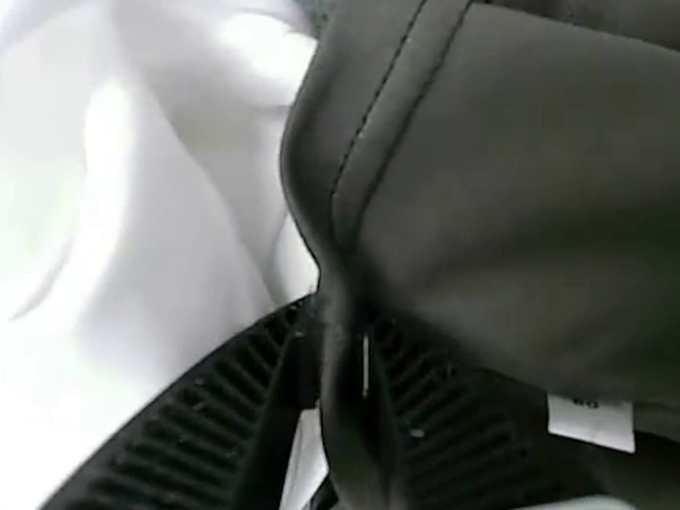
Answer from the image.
how far is point (643, 57) from point (406, 364) in real life The Euclidean distance from point (406, 364) to point (643, 57) measures 2.6 inches.
Depth to point (643, 57), please. The depth of point (643, 57) is 4.7 inches.
Determine whether point (485, 507) or point (406, 364) is closer to the camera. Of point (485, 507) and point (406, 364), nearest the camera position is point (485, 507).
distance from camera to point (369, 230)? Measured from the camera, point (369, 230) is 5.2 inches away.
How much distance separates the camera from point (206, 484)? The depth of point (206, 484) is 3.5 inches.
what depth is point (424, 369) at The estimated depth of point (424, 369) from the camera is 4.4 inches.
Camera distance of point (517, 441)? In camera coordinates, point (517, 441) has a depth of 3.7 inches.
